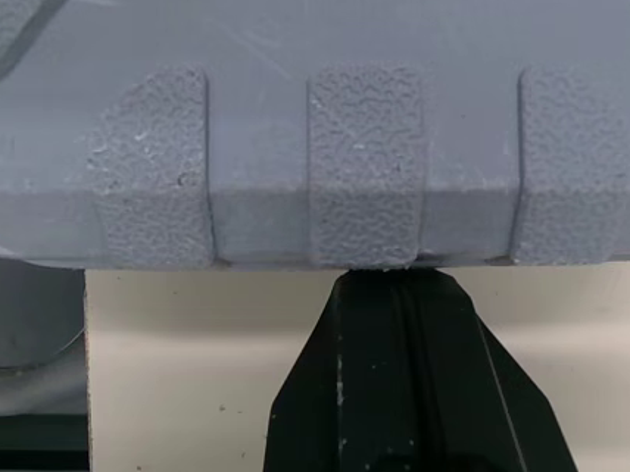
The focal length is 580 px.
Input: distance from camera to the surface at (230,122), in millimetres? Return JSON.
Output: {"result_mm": 65}
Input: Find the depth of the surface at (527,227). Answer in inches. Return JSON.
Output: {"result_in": 2.6}
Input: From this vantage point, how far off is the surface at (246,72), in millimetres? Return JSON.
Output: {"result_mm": 65}
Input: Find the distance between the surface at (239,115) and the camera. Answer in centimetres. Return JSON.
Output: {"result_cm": 6.5}
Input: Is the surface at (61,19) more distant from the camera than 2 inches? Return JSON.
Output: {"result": true}
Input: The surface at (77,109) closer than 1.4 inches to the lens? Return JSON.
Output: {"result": false}
